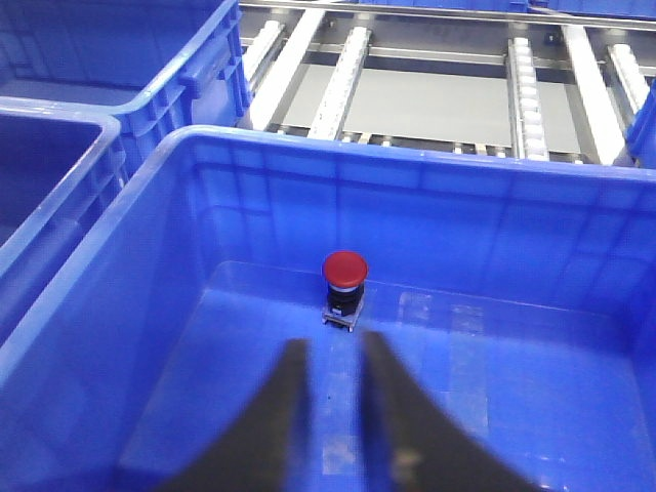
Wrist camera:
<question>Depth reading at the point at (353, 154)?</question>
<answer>40.8 cm</answer>
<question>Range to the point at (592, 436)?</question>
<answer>40.1 cm</answer>
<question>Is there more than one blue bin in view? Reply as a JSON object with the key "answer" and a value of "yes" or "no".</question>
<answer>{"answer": "yes"}</answer>
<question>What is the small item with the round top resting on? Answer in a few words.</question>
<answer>The floor of a blue plastic bin</answer>
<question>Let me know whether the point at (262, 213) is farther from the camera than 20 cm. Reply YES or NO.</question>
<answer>YES</answer>
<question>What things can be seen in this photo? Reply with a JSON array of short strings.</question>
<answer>["blue plastic bins", "small part with a round red top and black body", "metal frame with white rollers", "blurred gripper"]</answer>
